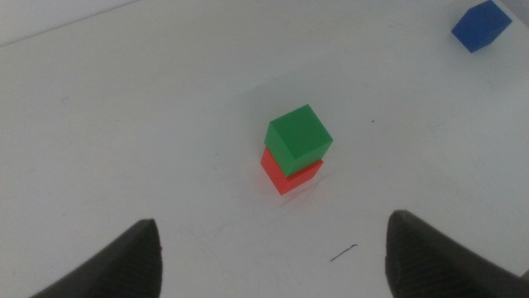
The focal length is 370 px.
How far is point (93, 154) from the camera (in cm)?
47.3
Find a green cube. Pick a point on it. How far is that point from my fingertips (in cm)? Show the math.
Where the fingertips would meet: pixel (276, 246), depth ≈ 11.9 cm
Green cube: pixel (298, 140), depth ≈ 37.9 cm
Forward = object depth - fingertip depth = 37.9 - 11.9 = 26.0 cm
Right of the fingertips ≈ 3.1 cm
Down from the fingertips ≈ -4.0 cm
Total distance = √(forward² + right² + down²) = √(26.0² + 3.1² + (-4.0)²) = 26.5 cm
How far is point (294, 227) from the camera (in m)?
0.452
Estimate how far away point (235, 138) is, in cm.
50.4
